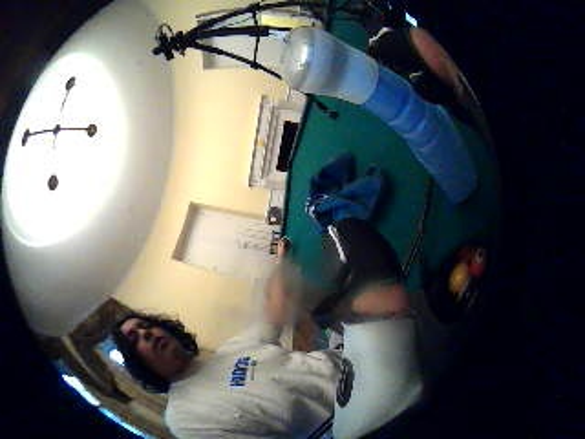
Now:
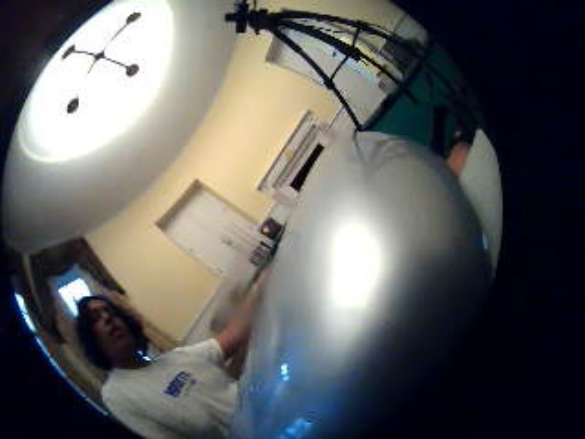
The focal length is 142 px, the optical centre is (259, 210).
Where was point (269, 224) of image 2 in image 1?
[273, 212]
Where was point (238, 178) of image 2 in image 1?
[227, 184]
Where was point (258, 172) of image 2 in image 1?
[243, 171]
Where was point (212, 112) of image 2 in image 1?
[178, 136]
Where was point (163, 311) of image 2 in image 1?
[212, 333]
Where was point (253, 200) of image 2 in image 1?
[249, 198]
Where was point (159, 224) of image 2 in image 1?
[176, 256]
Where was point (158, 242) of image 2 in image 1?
[181, 273]
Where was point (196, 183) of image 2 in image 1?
[192, 206]
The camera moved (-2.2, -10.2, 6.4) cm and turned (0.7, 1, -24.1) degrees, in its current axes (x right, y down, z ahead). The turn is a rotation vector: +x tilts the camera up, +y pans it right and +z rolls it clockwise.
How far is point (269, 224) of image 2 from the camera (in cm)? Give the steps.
Match in image 1: (273, 212)
Lens distortion: small
Corrected for the turn = (273, 212) rotated by (-0.7, -1, 24.1) degrees = (268, 219)
Parallax in y = 219 - 224 = -5 px, too small to triangulate
Depth ≈ 319.5 cm
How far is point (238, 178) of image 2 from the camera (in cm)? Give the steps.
Match in image 1: (227, 184)
Lens distortion: small
Corrected for the turn = (227, 184) rotated by (-0.7, -1, 24.1) degrees = (238, 174)
Parallax in y = 174 - 178 = -4 px, too small to triangulate
Depth ≈ 335.1 cm
